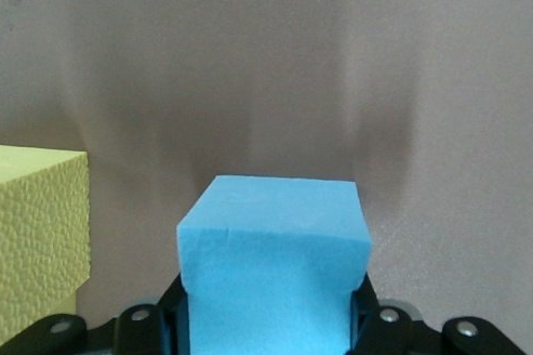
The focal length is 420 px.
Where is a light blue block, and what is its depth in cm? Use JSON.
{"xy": [275, 249], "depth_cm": 12.7}
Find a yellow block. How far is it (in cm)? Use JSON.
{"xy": [21, 199], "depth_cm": 14.6}
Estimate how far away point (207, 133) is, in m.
0.181
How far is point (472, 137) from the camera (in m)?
0.174
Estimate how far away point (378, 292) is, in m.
0.188
